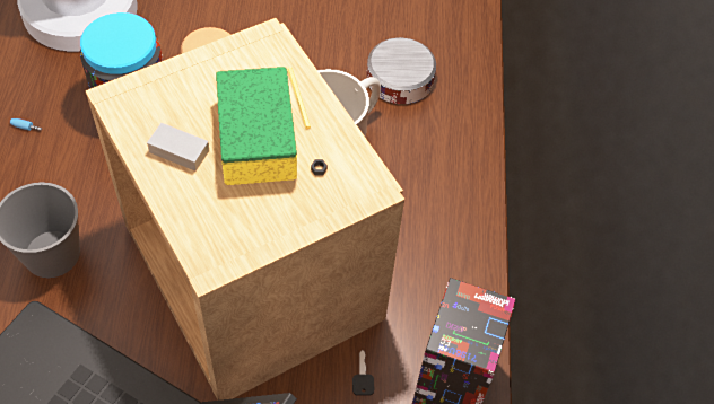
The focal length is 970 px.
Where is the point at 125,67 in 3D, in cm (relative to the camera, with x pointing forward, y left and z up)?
(104.3, 24.8, 14.5)

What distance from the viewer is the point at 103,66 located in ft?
3.413

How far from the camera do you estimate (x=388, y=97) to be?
1.185 meters

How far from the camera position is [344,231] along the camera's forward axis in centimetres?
82.4

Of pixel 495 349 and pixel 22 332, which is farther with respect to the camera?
pixel 22 332

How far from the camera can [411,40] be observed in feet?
3.960

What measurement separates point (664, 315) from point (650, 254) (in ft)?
0.228

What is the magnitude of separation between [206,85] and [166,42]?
0.365 metres

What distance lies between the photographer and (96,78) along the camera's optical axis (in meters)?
1.059

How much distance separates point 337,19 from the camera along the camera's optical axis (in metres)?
1.267

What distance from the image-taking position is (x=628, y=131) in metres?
0.939

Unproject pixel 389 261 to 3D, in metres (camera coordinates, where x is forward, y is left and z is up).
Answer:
(0.923, -0.031, -0.056)

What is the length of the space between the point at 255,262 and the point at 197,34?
0.411m

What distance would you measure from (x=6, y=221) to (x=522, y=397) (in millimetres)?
751

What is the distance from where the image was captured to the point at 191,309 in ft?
3.326

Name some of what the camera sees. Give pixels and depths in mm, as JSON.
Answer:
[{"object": "key", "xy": [363, 379], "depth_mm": 995}, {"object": "sponge", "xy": [255, 125], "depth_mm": 823}, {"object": "can", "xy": [402, 70], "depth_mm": 1180}, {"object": "cup", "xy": [40, 227], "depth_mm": 1062}]
